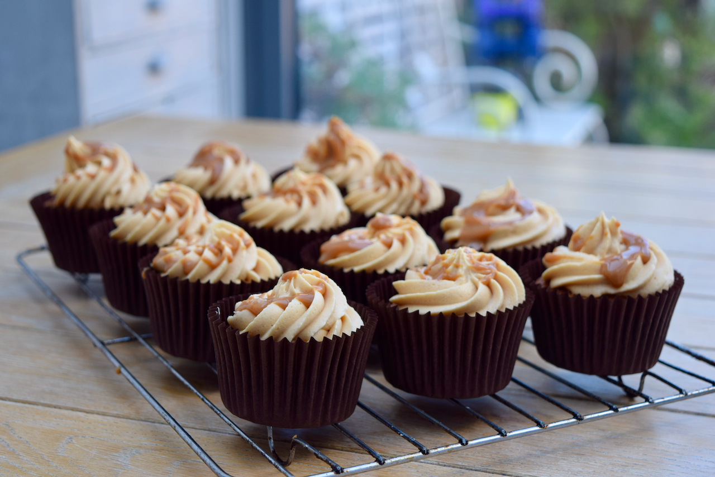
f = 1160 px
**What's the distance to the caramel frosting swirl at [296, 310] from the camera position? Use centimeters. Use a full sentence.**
The distance between the camera and the caramel frosting swirl at [296, 310] comes out to 49.2 cm.

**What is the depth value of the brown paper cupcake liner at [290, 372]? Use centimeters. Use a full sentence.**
The distance between the lens and the brown paper cupcake liner at [290, 372] is 48.5 cm.

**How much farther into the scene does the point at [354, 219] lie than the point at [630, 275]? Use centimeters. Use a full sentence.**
Subtracting the depth of the point at [630, 275] from that of the point at [354, 219] gives 15.9 cm.

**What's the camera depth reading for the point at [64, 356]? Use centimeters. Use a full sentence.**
The camera is separated from the point at [64, 356] by 58.3 cm.

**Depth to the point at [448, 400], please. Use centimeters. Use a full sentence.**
The camera is separated from the point at [448, 400] by 54.3 cm.

